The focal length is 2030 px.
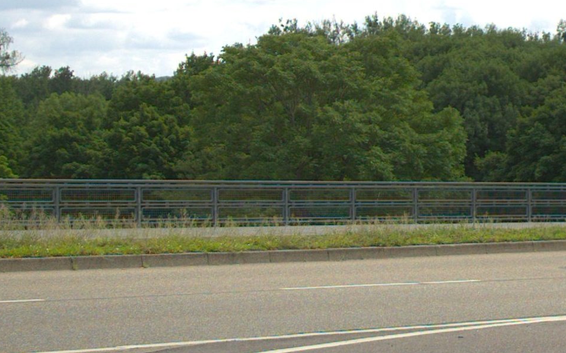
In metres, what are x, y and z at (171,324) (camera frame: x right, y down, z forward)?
(-0.86, 1.13, 15.69)

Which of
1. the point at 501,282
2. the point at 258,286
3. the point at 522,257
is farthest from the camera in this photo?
the point at 522,257

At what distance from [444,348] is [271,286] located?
6160 millimetres

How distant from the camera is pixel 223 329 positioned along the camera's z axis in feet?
50.5

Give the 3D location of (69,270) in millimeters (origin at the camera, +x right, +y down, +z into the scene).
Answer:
(-2313, 1011, 22051)

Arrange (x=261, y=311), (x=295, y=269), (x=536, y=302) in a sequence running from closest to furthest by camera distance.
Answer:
1. (x=261, y=311)
2. (x=536, y=302)
3. (x=295, y=269)

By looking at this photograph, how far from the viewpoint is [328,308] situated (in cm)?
1753

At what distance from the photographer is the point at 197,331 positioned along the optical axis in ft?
49.7

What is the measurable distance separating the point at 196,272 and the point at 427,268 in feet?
9.93

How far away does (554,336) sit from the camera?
15.4m

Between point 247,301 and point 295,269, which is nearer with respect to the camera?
point 247,301

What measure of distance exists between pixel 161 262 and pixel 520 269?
427 centimetres

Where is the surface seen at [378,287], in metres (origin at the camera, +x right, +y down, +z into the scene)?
(0.96, 1.11, 20.44)

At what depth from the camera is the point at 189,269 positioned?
22655mm

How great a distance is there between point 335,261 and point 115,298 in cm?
698

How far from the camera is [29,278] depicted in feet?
68.2

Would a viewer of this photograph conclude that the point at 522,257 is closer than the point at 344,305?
No

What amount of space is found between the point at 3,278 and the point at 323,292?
11.5ft

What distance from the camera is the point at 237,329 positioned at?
15411mm

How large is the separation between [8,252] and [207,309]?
5220 mm

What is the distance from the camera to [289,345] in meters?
14.1

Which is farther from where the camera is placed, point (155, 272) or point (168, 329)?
point (155, 272)

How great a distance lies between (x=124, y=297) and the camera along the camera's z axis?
18.4 m
